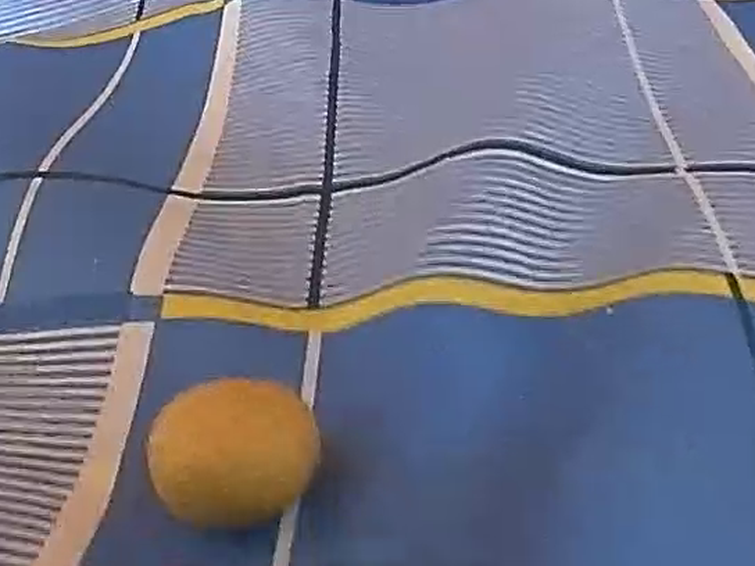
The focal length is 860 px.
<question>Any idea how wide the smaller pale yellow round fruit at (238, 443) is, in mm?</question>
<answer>Around 28 mm.</answer>
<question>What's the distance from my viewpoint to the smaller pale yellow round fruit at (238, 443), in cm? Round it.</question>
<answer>Around 14 cm.</answer>
